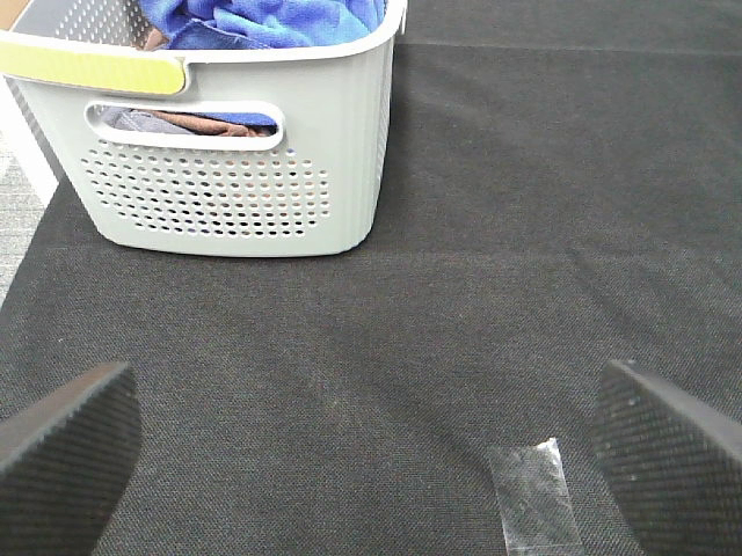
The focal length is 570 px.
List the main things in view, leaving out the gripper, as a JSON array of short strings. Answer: ["basket", "cloths", "yellow strip", "clear tape", "black fabric surface"]
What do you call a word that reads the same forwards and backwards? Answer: A palindrome
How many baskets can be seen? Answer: One
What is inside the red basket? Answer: The basket is light grey; it holds cloths.
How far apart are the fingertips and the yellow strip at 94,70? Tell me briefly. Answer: 28.4 cm.
